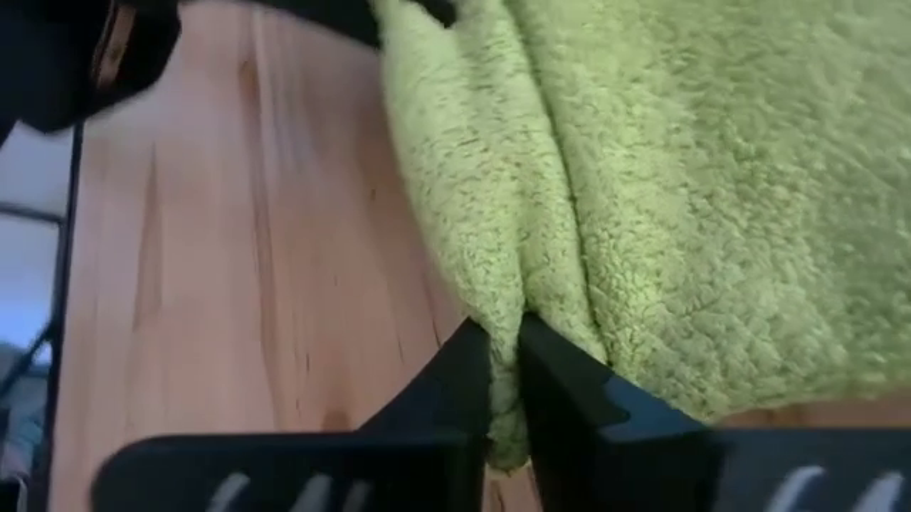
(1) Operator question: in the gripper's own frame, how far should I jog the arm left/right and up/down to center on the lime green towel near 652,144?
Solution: Move 0.04 m right and 0.04 m up.
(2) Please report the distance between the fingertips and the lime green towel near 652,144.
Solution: I'd put it at 0.06 m.
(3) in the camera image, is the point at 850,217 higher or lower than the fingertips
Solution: The point at 850,217 is higher in the camera image.
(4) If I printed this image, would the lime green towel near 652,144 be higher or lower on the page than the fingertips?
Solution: In the image, the lime green towel near 652,144 appears higher than the fingertips.
